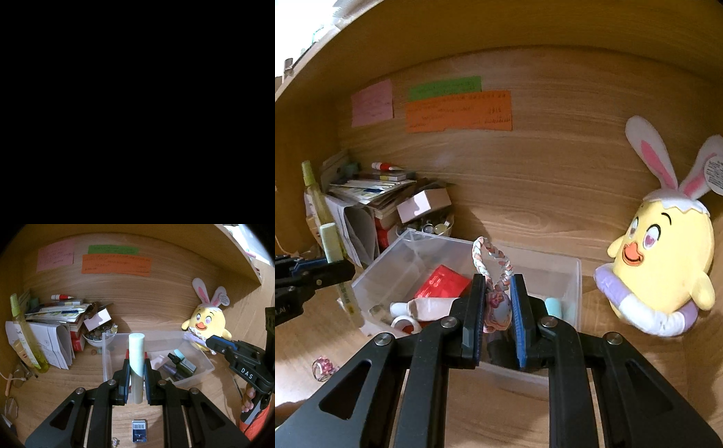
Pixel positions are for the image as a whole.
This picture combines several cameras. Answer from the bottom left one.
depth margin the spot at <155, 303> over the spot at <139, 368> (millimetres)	249
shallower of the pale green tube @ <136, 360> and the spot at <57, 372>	pale green tube @ <136, 360>
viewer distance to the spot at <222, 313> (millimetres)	286
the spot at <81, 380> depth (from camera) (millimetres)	217
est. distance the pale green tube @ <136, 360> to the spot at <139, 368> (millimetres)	11
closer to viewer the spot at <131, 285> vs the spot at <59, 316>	spot at <59, 316>
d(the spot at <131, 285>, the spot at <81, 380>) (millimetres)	301
